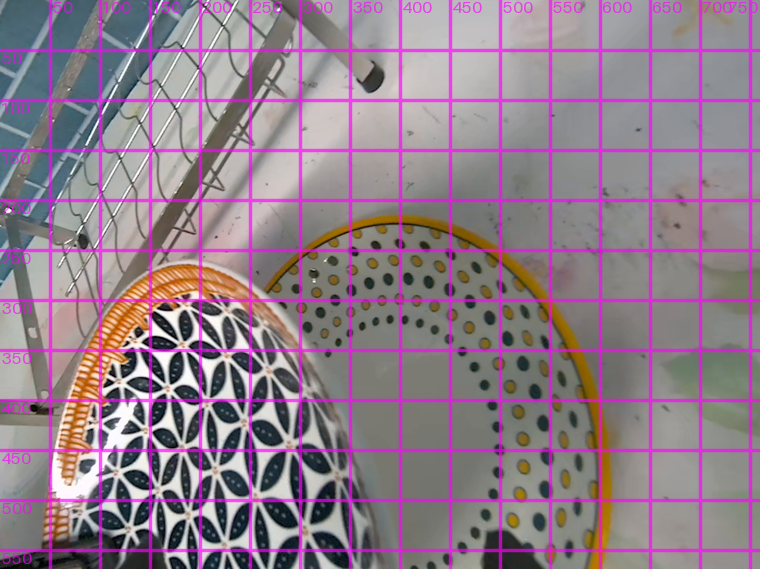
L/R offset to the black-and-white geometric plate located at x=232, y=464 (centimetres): 3.6 left
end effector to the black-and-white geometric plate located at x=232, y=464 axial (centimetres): 8.7
